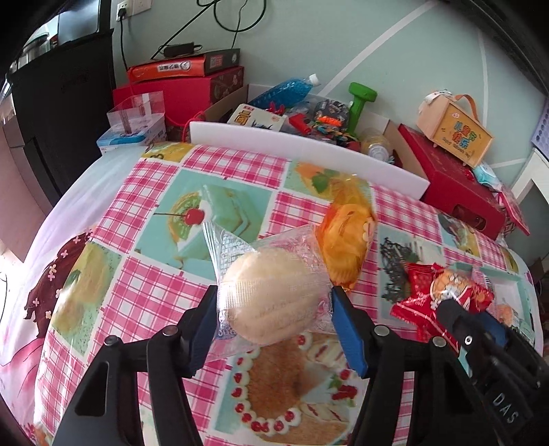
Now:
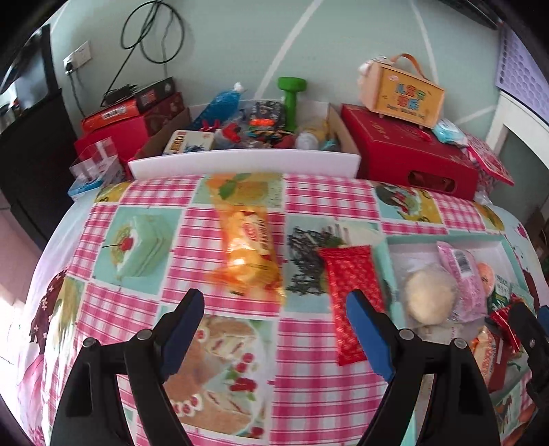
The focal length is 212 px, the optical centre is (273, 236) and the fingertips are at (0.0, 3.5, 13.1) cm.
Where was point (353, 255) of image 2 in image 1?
[431, 273]
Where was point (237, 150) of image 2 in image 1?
[324, 143]
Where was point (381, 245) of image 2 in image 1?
[451, 269]
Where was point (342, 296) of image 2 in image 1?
[424, 308]
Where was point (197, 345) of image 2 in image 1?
[298, 353]
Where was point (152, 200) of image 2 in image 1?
[231, 172]
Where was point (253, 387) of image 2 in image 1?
[354, 394]
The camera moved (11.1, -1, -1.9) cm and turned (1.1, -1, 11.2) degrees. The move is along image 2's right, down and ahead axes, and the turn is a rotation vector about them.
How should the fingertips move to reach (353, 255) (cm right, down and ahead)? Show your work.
In image 1: (431, 273)
Lens distortion: too large to triangulate
Depth ~ 21.5 cm
Right of the camera ~ 8.6 cm
Down from the camera ~ 2.1 cm
From the fingertips = (right, down, depth) - fingertips = (8.6, 2.1, 21.5) - (0.0, 3.5, 13.1) = (8.6, -1.4, 8.4) cm
Between the fingers? no
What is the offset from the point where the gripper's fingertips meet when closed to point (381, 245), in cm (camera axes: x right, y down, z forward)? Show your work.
In image 1: (451, 269)
Lens distortion: too large to triangulate
Depth ~ 21.0 cm
Right of the camera ~ 11.8 cm
Down from the camera ~ 1.1 cm
From the fingertips = (right, down, depth) - fingertips = (11.8, 1.1, 21.0) - (0.0, 3.5, 13.1) = (11.8, -2.4, 7.9) cm
Between the fingers? no
